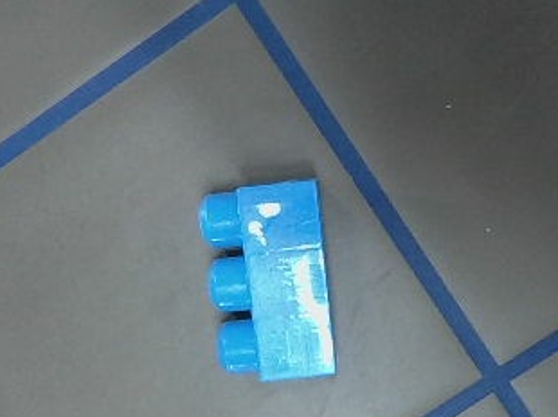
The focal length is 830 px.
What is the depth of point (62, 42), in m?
0.407
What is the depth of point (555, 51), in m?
0.412
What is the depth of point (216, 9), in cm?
40.6
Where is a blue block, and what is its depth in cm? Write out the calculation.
Position in the image: (278, 283)
Opposite edges: (256, 185), (278, 378)
Apparent size = √((278 - 256)² + (378 - 185)²) = 194 px
Actual size ≈ 9.3 cm
Distance = focal length · actual size / apparent size = 830 · 9.3 / 194 = 39.8 cm
